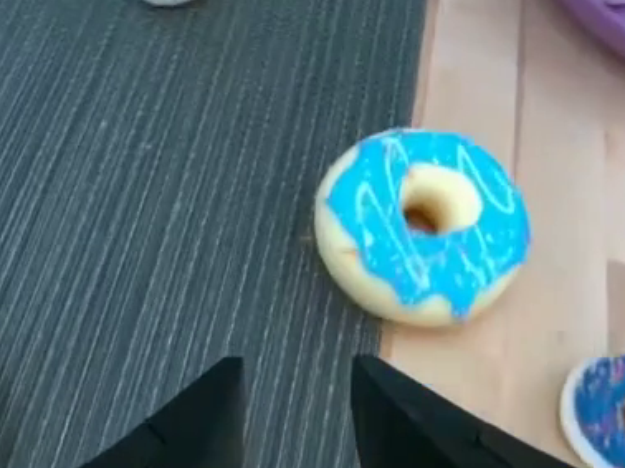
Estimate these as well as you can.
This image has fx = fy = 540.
Prompt: what move in the camera's directions, left/right, up/down and forward/back, gets the blue donut located at (450, 265) to where the teal-and-cream donut located at (420, 204) is?
a) 0.2 in left / 1.0 in up / 0.6 in forward
b) 0.2 in left / 1.0 in down / 0.6 in forward
Response: a

Prompt: Is the width of the teal-and-cream donut located at (420, 204) shorter than 7 in?
a) Yes
b) No
Response: a

Prompt: Please say whether the blue donut located at (450, 265) is narrow enough for gripper fingers that open to 5 in.
a) Yes
b) No
Response: a

